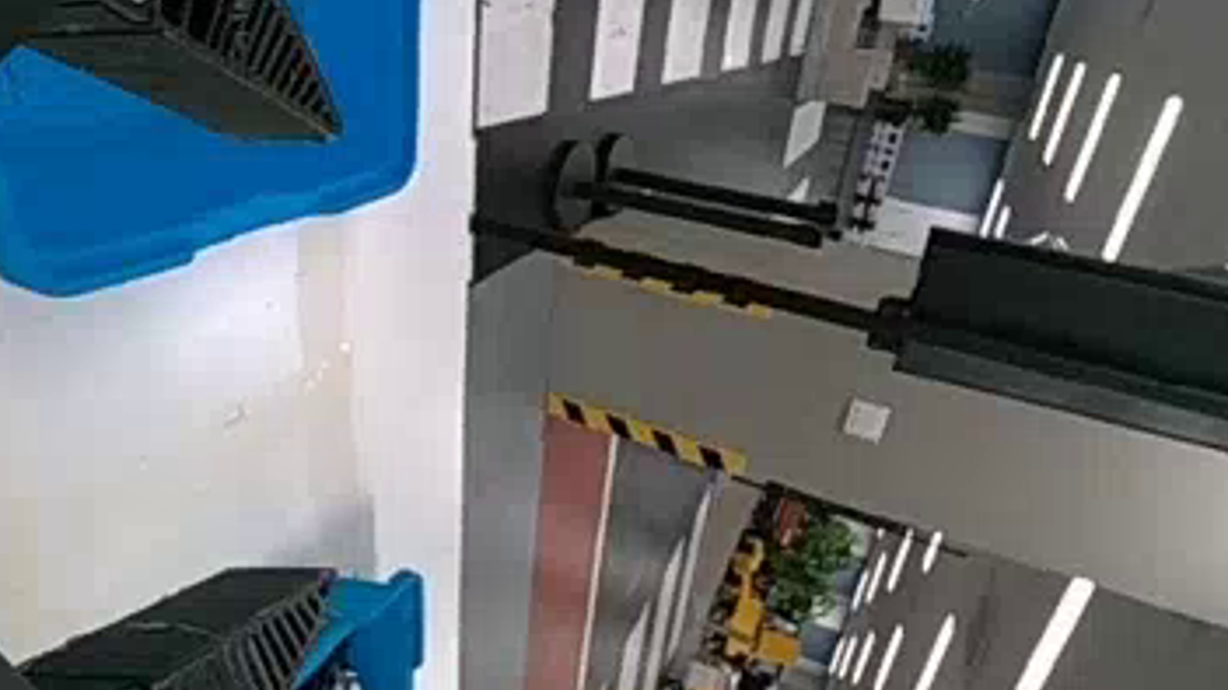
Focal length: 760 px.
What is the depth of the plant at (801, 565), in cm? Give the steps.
Real size ≈ 77.6 cm
Opposite edges: (779, 556), (831, 578)
Size in the image = √((831 - 779)² + (578 - 556)²) = 56 px
Distance = focal length · real size / size in the image = 760 · 77.6 / 56 = 1053.1 cm
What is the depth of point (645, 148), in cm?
330.6
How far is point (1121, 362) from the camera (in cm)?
149.2
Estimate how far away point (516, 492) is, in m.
3.01
